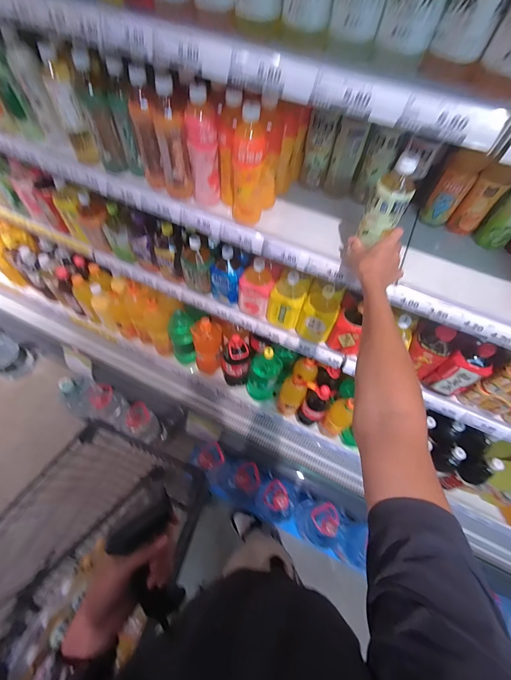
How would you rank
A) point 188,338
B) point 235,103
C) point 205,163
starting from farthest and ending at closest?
point 188,338, point 205,163, point 235,103

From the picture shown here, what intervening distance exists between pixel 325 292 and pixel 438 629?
64.3cm

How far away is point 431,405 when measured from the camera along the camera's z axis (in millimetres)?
829

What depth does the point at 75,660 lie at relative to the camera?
1.102ft

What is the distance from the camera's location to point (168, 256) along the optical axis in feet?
2.871

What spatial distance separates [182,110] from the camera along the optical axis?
0.552m

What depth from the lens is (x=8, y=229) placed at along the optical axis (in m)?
1.186

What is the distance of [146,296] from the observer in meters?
1.075

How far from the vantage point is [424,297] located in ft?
1.955

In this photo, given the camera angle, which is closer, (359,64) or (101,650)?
(101,650)

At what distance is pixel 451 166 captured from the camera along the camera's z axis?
59.9 cm

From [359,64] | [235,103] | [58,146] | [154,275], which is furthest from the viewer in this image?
[154,275]

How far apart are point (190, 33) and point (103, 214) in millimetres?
596

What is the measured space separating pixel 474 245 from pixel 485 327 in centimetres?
21.4

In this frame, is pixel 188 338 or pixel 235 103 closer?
pixel 235 103

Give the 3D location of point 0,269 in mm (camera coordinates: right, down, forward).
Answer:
(-1147, -319, 1333)

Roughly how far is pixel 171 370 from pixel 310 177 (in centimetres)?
92.3

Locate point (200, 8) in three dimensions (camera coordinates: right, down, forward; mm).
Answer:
(-77, -463, 414)

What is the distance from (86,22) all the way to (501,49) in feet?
1.918

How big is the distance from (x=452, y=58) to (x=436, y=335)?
1.709 feet

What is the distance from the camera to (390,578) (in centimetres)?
22.1

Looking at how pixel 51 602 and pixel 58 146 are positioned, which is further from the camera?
pixel 58 146

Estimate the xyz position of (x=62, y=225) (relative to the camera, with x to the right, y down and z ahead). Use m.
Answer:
(-0.655, -0.389, 1.002)
